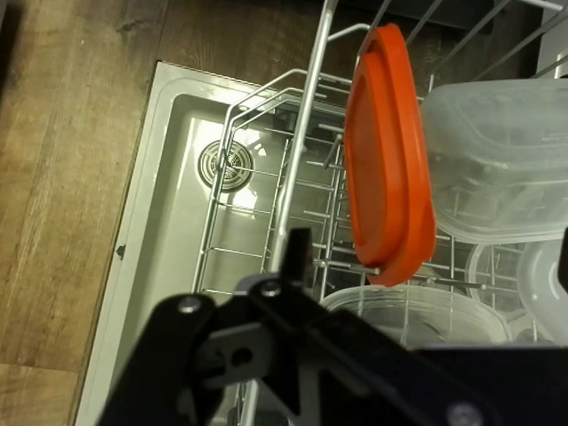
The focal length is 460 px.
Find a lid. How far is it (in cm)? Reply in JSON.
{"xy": [385, 148], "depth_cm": 24.9}
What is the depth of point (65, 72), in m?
0.859
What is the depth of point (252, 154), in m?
0.732
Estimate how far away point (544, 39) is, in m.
0.914
